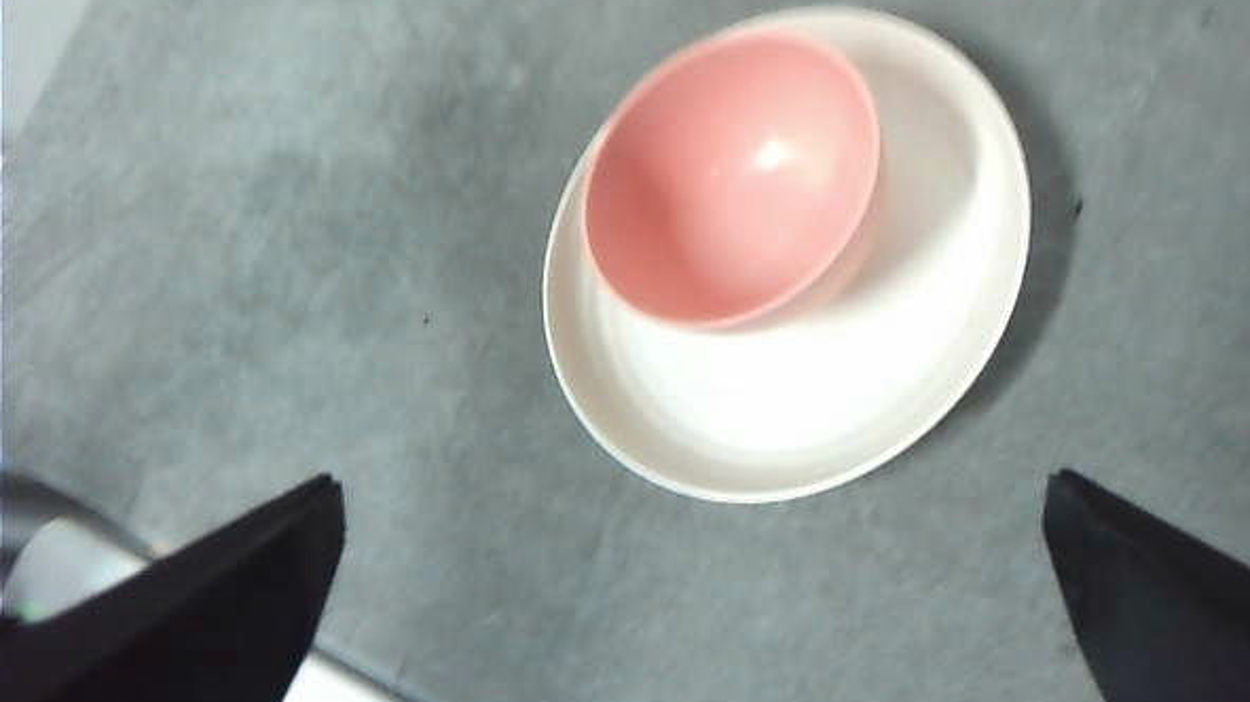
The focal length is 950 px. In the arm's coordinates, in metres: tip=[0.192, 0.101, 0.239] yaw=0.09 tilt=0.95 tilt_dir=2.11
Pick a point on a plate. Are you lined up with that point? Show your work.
Plate: at (849, 383)
Where the gripper would land if lowered vertically: (1060, 643)
Gap right in the image ~ -0.057 m
Gap up in the image ~ 0.090 m
Image right, in the arm's axes = (cos(yaw), sin(yaw)) = (cos(0.09), sin(0.09)) = (0.996, 0.090)
Image up, in the arm's axes = (-sin(yaw), cos(yaw)) = (-0.090, 0.996)
Move = gap right * image right + gap up * image up = -0.057 * (0.996, 0.090) + 0.090 * (-0.090, 0.996) = (-0.065, 0.085) m
Goal = tip + move = (0.192, 0.101) + (-0.065, 0.085) = (0.127, 0.186) m
Length of the move = sqrt((-0.065)**2 + 0.085**2) = 0.107 m
Lined up (within 0.02 m)? 0.107 >= 0.02, so no
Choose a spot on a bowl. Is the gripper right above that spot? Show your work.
Bowl: at (730, 174)
Where the gripper would land if lowered vertically: (1060, 643)
Gap right in the image ~ -0.102 m
Gap up in the image ~ 0.190 m
Image right, in the arm's axes = (cos(yaw), sin(yaw)) = (cos(0.09), sin(0.09)) = (0.996, 0.090)
Image up, in the arm's axes = (-sin(yaw), cos(yaw)) = (-0.090, 0.996)
Move = gap right * image right + gap up * image up = -0.102 * (0.996, 0.090) + 0.190 * (-0.090, 0.996) = (-0.119, 0.180) m
Goal = tip + move = (0.192, 0.101) + (-0.119, 0.180) = (0.073, 0.281) m
Length of the move = sqrt((-0.119)**2 + 0.180**2) = 0.216 m
Lined up (within 0.02 m)? 0.216 >= 0.02, so no
